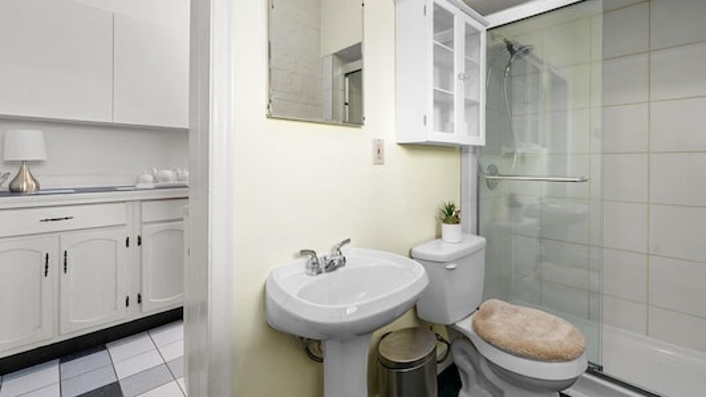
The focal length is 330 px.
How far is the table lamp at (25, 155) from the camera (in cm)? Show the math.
Edge pixels: (24, 129), (24, 193)
Actual size: about 39.1 cm
Size in pixels = 193 - 129 = 64 px
Depth = focal length * actual size / size in pixels = 330 * 39.1 / 64 = 201.6 cm
